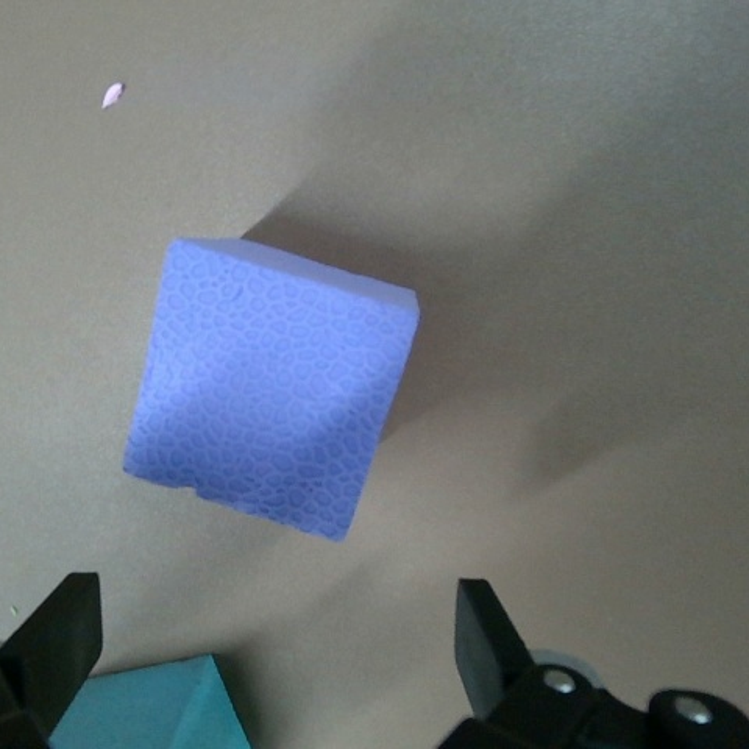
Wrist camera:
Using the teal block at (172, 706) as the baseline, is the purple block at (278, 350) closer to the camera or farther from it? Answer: closer
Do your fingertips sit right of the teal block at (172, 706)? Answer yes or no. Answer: yes
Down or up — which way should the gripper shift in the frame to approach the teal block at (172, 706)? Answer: down
